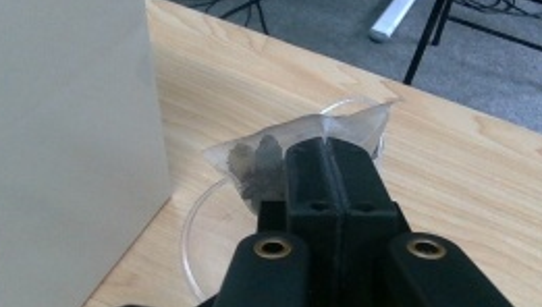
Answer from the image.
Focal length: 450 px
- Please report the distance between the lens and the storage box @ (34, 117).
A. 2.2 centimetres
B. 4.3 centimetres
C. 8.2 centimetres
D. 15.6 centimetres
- D. 15.6 centimetres
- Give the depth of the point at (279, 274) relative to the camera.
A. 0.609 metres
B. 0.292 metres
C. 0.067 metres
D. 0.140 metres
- C. 0.067 metres
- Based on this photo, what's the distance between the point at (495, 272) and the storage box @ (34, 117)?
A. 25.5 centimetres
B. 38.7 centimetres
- A. 25.5 centimetres
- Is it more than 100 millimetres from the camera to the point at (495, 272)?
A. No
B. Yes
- B. Yes
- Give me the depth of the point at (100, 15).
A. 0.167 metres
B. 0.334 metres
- A. 0.167 metres
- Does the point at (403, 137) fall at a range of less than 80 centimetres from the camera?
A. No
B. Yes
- B. Yes
